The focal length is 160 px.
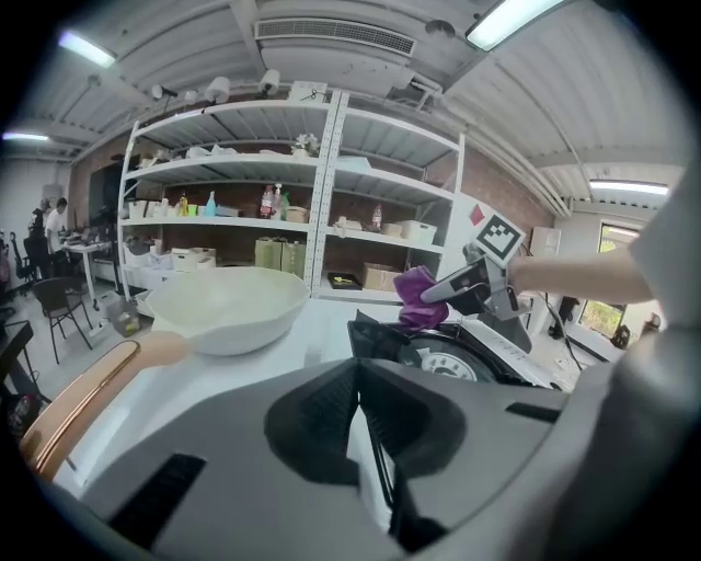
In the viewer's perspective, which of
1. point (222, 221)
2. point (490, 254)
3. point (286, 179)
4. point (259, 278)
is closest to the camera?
point (490, 254)

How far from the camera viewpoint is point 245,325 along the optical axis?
0.181 m

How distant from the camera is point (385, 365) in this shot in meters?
0.097

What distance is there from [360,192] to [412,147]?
0.637 m

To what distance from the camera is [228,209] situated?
95.3 centimetres

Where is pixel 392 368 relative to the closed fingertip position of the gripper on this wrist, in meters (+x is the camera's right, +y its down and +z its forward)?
(0.015, 0.000, -0.019)

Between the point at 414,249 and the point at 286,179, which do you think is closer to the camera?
the point at 286,179

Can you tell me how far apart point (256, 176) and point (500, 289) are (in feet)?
5.918

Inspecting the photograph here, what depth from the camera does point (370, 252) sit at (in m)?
1.762

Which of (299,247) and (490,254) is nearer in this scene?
(490,254)

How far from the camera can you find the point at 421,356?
0.606ft

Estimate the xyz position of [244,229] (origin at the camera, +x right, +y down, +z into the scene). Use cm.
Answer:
(-111.5, -51.2, 148.3)

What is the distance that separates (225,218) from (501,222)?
1316 mm

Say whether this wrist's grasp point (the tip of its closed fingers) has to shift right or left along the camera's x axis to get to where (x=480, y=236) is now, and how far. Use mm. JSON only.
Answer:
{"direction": "right", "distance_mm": 178}

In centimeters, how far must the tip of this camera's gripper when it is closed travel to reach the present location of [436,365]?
12.5

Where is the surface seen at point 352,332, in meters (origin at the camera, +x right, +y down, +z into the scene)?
(-0.002, 0.072, 0.218)

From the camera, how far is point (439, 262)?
124.6cm

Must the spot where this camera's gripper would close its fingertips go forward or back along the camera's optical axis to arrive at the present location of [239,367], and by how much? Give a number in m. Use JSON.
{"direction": "forward", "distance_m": 0.098}

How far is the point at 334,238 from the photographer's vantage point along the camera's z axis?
65.24 inches

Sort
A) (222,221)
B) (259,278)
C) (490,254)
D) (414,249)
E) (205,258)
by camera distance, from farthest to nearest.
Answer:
(414,249), (205,258), (222,221), (259,278), (490,254)

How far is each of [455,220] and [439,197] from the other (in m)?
0.232

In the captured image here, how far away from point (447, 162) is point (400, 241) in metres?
1.512

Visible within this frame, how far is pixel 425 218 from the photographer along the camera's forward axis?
1.538 metres

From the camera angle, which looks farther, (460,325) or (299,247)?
(299,247)

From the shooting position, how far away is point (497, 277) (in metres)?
0.195

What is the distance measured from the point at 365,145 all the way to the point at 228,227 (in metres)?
1.586

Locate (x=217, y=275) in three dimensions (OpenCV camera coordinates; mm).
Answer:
(-345, -10, 350)
